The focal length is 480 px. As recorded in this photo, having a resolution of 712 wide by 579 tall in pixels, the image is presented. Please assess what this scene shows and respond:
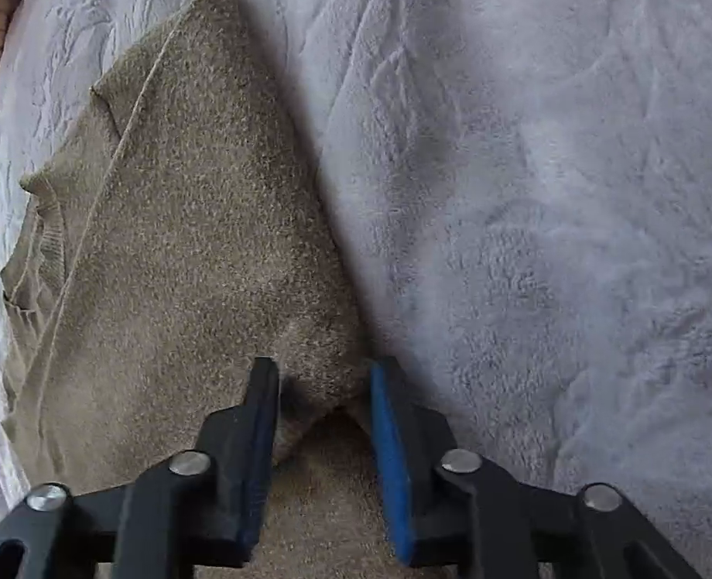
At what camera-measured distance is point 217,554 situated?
0.068 metres

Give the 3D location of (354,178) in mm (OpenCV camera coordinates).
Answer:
(0, -31, 130)

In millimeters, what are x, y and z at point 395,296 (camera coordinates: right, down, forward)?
(10, 2, 126)

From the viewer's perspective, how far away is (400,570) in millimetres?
122

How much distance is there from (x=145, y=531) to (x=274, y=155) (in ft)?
0.363

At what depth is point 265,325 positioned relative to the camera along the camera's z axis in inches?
5.63

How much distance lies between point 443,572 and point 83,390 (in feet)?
0.704

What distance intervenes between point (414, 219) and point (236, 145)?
67 millimetres

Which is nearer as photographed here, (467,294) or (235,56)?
(467,294)

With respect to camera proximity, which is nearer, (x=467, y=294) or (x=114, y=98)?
(x=467, y=294)

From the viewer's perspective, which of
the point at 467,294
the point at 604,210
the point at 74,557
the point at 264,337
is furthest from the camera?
the point at 264,337

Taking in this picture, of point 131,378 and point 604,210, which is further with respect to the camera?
point 131,378

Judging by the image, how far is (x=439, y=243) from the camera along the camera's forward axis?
118 mm

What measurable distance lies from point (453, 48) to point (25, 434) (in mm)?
475

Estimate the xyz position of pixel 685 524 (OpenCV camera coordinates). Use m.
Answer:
(0.073, 0.053, 0.077)

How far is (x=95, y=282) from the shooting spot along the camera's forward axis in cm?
20.6

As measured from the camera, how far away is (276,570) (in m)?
0.156

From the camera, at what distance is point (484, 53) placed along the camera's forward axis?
10.0 centimetres

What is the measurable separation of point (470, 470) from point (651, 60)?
3.34 inches

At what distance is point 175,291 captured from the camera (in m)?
0.170

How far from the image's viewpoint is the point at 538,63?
9.2cm

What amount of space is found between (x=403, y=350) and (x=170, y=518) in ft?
0.252

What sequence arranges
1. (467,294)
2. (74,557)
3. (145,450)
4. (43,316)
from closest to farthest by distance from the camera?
(74,557)
(467,294)
(145,450)
(43,316)
